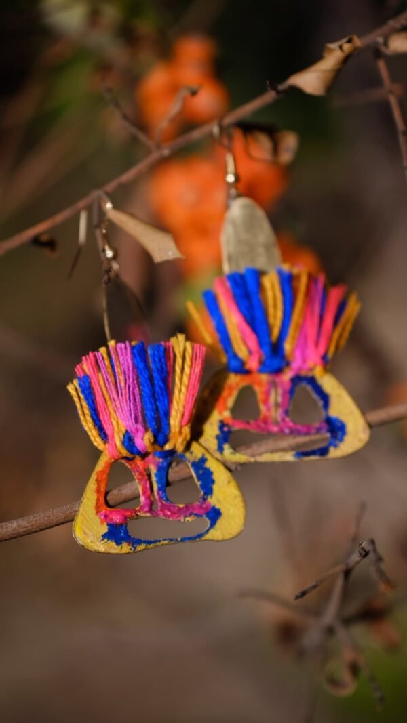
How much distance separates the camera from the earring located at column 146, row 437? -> The depth is 26.3 cm.
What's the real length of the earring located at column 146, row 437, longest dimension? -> Approximately 8.3 cm.
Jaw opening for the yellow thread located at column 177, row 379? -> Looks like 0.2 cm.
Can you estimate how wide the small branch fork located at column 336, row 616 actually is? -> The small branch fork located at column 336, row 616: about 4.7 cm.
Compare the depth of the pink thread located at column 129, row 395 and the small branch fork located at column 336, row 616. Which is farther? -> The small branch fork is more distant.
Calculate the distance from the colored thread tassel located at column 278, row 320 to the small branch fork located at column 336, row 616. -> Approximately 10.3 cm.
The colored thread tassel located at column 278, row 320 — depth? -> Somewhere near 28.6 cm.
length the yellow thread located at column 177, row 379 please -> I'd guess 2.6 cm.
